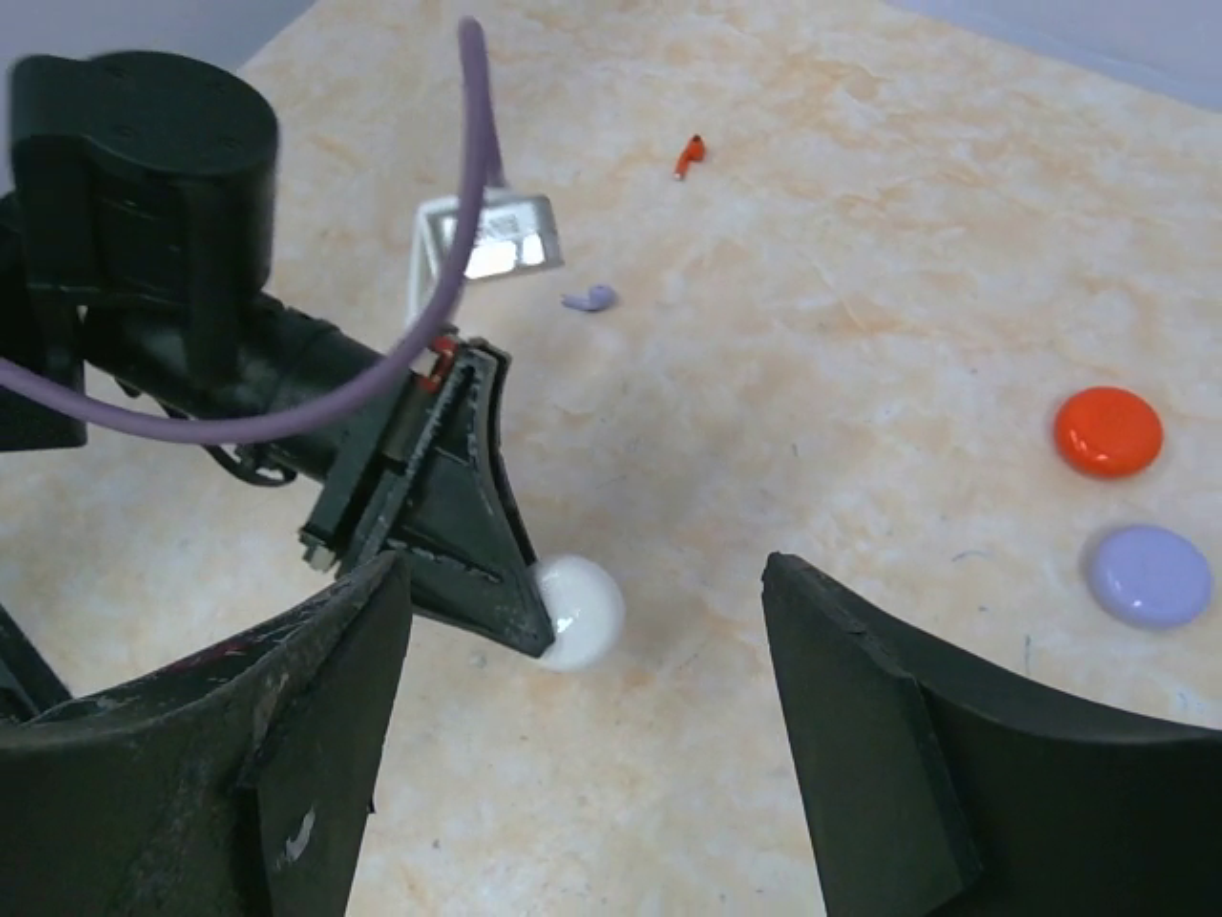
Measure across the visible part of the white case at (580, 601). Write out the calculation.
Real span ≈ 4.5 cm
Endpoints: (579, 556), (582, 667)
Span in the image = √((582 − 579)² + (667 − 556)²) = 111 px
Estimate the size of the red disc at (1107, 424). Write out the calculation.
Real span ≈ 4.8 cm
Endpoints: (1107, 386), (1107, 478)
Span in the image = 478 − 386 = 92 px
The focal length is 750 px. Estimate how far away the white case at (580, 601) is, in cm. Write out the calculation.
Distance from the camera = focal length × real span ÷ span in the image = 750 × 4.5 ÷ 111 = 30.4 cm
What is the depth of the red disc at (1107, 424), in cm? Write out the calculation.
Distance from the camera = focal length × real span ÷ span in the image = 750 × 4.8 ÷ 92 = 39.1 cm
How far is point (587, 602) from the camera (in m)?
0.299
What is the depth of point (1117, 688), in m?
0.344
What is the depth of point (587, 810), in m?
0.359
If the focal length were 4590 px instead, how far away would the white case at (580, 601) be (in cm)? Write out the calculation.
Distance from the camera = focal length × real span ÷ span in the image = 4590 × 4.5 ÷ 111 = 186.1 cm
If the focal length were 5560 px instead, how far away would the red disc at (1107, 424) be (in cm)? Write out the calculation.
Distance from the camera = focal length × real span ÷ span in the image = 5560 × 4.8 ÷ 92 = 290.1 cm
